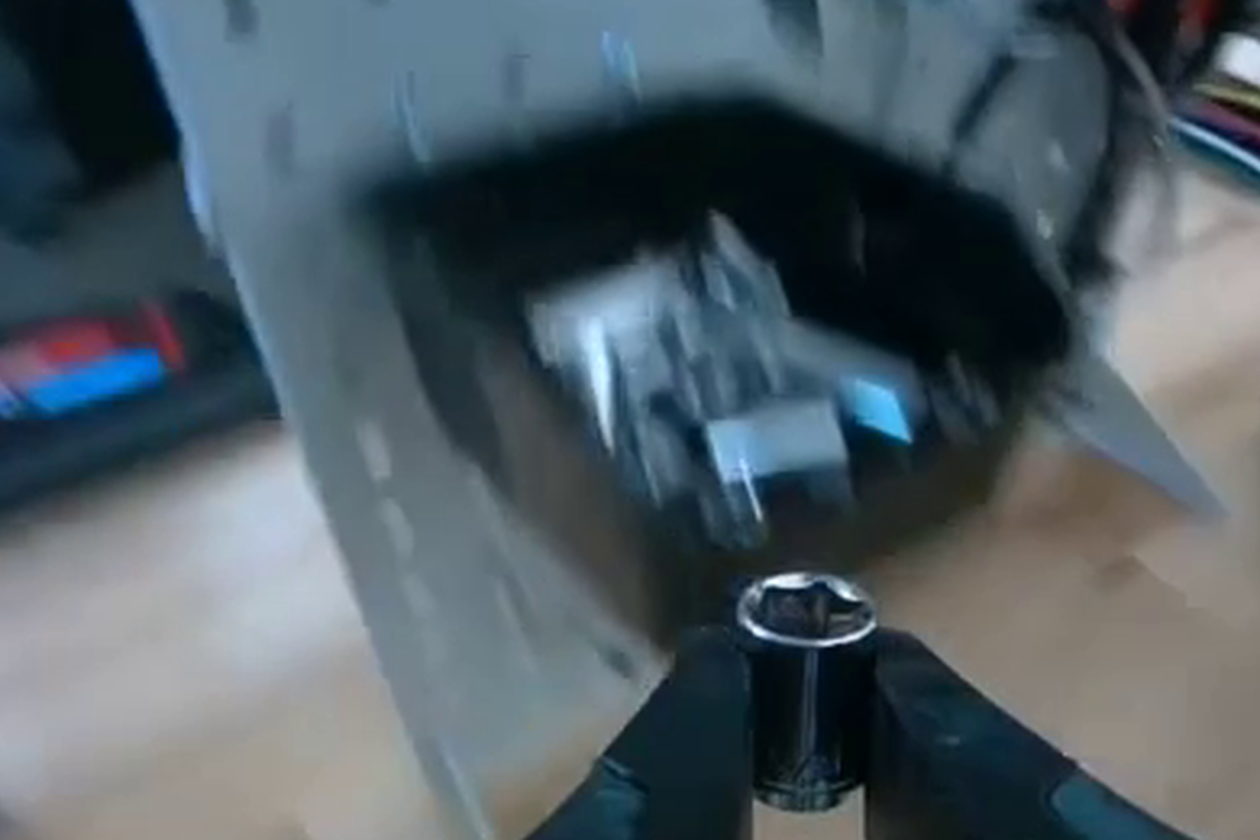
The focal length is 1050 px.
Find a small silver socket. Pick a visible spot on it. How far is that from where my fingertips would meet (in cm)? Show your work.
Where the fingertips would meet: at (807, 677), depth ≈ 11.0 cm
Small silver socket: at (806, 696), depth ≈ 9.9 cm
Forward = object depth - fingertip depth = 9.9 - 11.0 = -1.1 cm
Right of the fingertips ≈ -0.1 cm
Down from the fingertips ≈ 0.0 cm
Distance = √(forward² + right² + down²) = √((-1.1)² + (-0.1)² + 0.0²) = 1.1 cm
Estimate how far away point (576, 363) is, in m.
0.197
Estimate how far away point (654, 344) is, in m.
0.205
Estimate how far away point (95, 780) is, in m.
0.346
